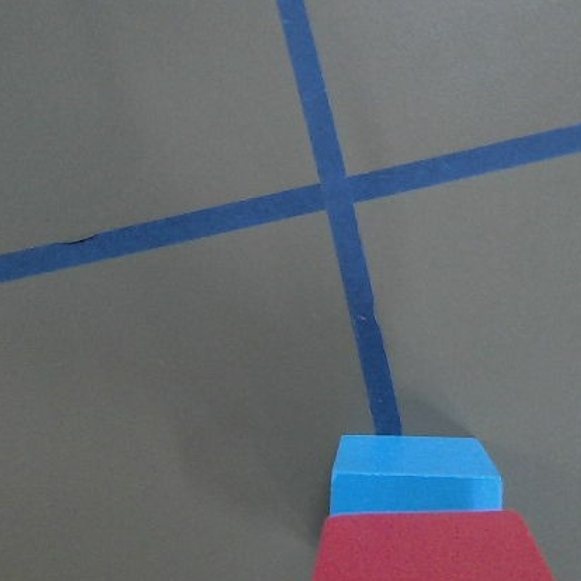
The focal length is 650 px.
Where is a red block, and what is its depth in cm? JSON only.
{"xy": [432, 557], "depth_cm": 14.5}
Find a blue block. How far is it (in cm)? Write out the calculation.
Pixel: (416, 476)
Opposite edges: (331, 475), (500, 475)
Apparent size = 500 - 331 = 169 px
Physical size ~ 5.0 cm
Depth = focal length * physical size / apparent size = 650 * 5.0 / 169 = 19.2 cm
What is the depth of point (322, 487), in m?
0.240
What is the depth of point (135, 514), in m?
0.241
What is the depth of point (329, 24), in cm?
23.9
